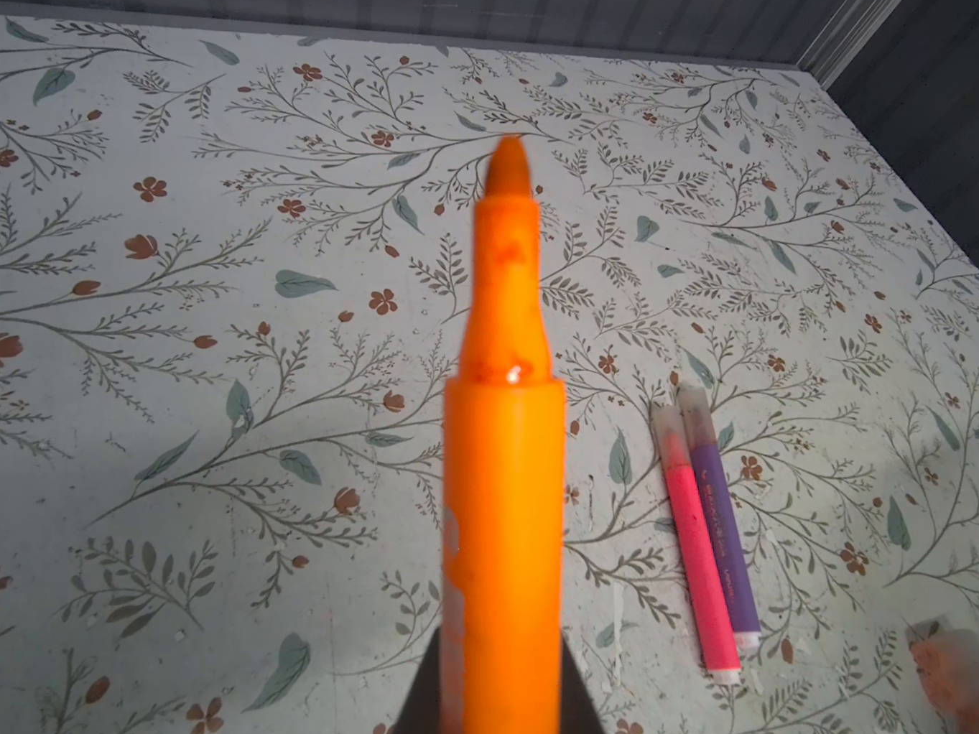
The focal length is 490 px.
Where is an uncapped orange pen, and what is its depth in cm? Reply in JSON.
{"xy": [504, 467], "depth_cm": 5.5}
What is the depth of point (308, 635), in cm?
19.8
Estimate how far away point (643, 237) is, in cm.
37.3
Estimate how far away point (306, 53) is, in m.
0.36
